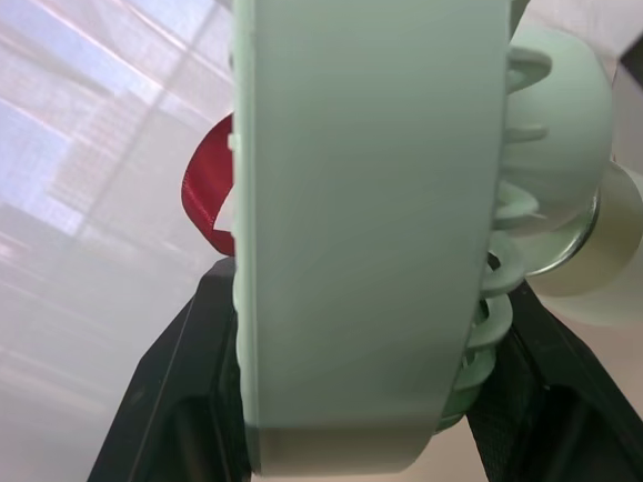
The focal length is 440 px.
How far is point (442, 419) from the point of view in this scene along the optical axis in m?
0.065

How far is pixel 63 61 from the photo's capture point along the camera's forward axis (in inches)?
22.81

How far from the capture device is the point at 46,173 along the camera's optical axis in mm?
652

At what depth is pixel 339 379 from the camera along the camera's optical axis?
0.194ft

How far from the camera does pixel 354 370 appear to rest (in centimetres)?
5.9

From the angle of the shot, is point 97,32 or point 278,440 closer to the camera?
point 278,440

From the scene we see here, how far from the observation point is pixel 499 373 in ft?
0.221

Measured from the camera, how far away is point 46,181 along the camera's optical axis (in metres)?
0.658

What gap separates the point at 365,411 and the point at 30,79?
0.699 meters

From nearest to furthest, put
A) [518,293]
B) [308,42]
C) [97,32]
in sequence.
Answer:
1. [308,42]
2. [518,293]
3. [97,32]

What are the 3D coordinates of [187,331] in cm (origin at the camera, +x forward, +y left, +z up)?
(6.5, 2.0, -1.3)

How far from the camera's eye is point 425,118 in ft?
0.175

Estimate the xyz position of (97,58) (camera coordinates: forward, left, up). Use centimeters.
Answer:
(58.4, 30.3, 24.7)

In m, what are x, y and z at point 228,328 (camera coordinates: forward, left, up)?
(0.065, 0.014, -0.013)

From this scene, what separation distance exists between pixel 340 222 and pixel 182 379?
0.029m

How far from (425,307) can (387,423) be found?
0.063ft

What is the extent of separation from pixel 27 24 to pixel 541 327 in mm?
696

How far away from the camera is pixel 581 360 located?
0.205 ft

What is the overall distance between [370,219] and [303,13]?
1.03 inches

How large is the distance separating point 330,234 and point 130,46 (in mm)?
643

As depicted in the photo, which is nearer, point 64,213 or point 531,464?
point 531,464

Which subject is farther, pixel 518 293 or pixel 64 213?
pixel 64 213

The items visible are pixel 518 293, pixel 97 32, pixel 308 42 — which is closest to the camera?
pixel 308 42
